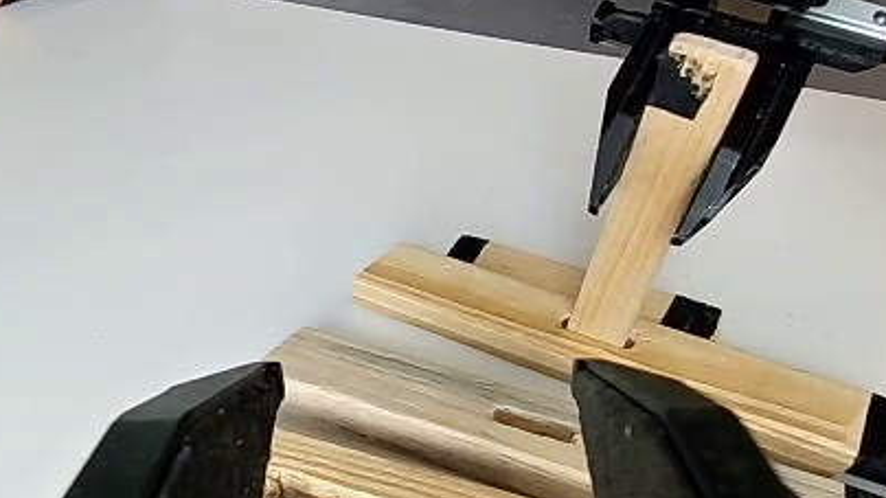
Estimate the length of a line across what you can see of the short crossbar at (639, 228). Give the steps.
True size ≈ 11.7 cm
Edge pixels: (592, 338), (719, 43)
Size in pixels = sqrt((719 - 592)^2 + (338 - 43)^2) = 321 px
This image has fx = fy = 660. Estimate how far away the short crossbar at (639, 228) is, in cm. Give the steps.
Depth = focal length * true size / size in pixels = 660 * 11.7 / 321 = 24.1 cm
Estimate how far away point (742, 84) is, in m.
0.209
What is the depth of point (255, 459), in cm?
8.9
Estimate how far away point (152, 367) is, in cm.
29.5
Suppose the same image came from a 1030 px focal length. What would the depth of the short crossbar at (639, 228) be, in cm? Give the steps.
Depth = focal length * true size / size in pixels = 1030 * 11.7 / 321 = 37.5 cm
